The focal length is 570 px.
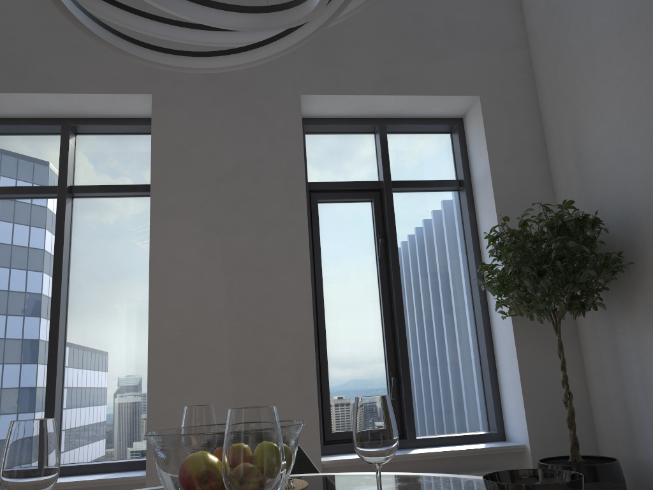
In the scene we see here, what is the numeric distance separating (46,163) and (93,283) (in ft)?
3.14

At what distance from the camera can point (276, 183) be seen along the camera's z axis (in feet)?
12.3

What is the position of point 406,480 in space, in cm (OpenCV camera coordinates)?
(20, 60, 144)

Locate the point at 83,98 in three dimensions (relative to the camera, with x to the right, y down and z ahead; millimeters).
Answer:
(-1626, -981, 3789)

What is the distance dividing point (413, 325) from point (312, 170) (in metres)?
1.38

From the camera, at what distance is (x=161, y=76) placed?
12.6ft

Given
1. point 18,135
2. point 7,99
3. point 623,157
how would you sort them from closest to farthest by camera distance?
point 623,157, point 7,99, point 18,135

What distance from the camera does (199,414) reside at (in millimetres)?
1269

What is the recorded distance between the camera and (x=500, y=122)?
4.06m

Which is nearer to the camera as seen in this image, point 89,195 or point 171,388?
point 171,388

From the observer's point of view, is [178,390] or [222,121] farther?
[222,121]

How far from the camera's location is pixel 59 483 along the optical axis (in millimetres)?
3186

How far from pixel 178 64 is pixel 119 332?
8.98 ft

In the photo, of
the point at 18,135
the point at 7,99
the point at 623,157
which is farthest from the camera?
the point at 18,135

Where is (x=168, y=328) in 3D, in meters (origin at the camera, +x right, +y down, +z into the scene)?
(-0.96, 0.50, 3.42)

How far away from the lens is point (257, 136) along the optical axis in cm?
380

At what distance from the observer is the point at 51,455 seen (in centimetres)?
86

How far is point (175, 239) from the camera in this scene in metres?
3.56

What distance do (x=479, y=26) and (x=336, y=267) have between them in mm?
2103

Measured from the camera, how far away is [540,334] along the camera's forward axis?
12.1ft

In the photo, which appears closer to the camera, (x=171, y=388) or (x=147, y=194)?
(x=171, y=388)

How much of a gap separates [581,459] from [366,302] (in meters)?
1.67

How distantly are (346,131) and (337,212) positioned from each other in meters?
0.67
